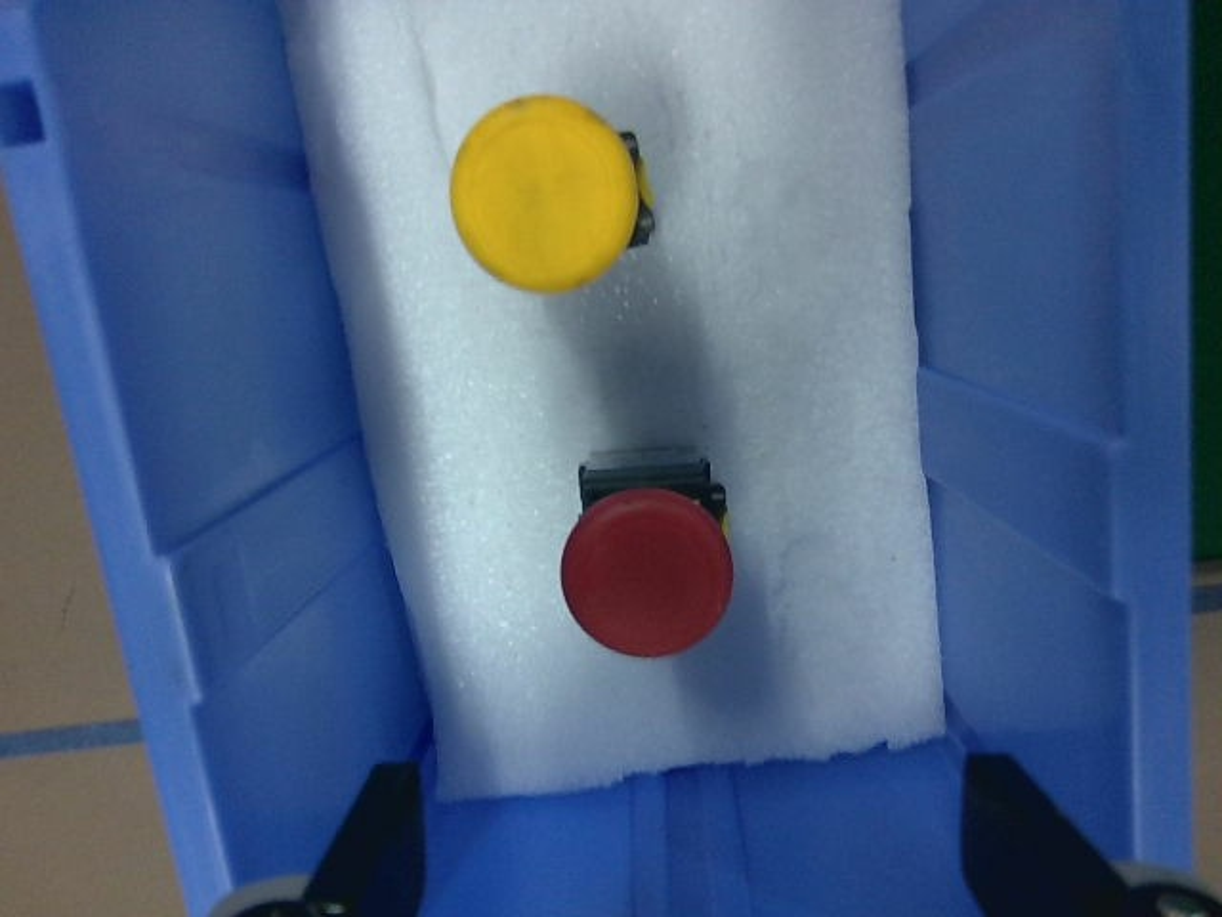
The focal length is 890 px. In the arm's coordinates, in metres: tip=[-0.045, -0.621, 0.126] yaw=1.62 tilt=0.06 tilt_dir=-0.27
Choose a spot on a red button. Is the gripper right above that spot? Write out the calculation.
Red button: at (646, 568)
Going straight down, the gripper lands at: (665, 584)
Error right in the picture: about -0.006 m
Error up in the picture: about 0.028 m
Picture right, in the arm's axes = (cos(yaw), sin(yaw)) = (cos(1.62), sin(1.62)) = (-0.049, 0.999)
Picture up, in the arm's axes = (-sin(yaw), cos(yaw)) = (-0.999, -0.049)
Move = error right * picture right + error up * picture up = -0.006 * (-0.049, 0.999) + 0.028 * (-0.999, -0.049) = (-0.028, -0.007) m
Target = tip + move = (-0.045, -0.621) + (-0.028, -0.007) = (-0.073, -0.628) m
Distance to move = sqrt((-0.028)^2 + (-0.007)^2) = 0.029 m
Lined up (within 0.02 m)? 0.029 >= 0.02, so no
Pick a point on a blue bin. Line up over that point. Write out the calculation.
Blue bin: at (159, 176)
Going straight down, the gripper lands at: (665, 584)
Error right in the picture: about -0.105 m
Error up in the picture: about 0.113 m
Picture right, in the arm's axes = (cos(yaw), sin(yaw)) = (cos(1.62), sin(1.62)) = (-0.049, 0.999)
Picture up, in the arm's axes = (-sin(yaw), cos(yaw)) = (-0.999, -0.049)
Move = error right * picture right + error up * picture up = -0.105 * (-0.049, 0.999) + 0.113 * (-0.999, -0.049) = (-0.108, -0.110) m
Target = tip + move = (-0.045, -0.621) + (-0.108, -0.110) = (-0.153, -0.731) m
Distance to move = sqrt((-0.108)^2 + (-0.110)^2) = 0.154 m
Lined up before the move (within 0.02 m)? 0.154 >= 0.02, so no
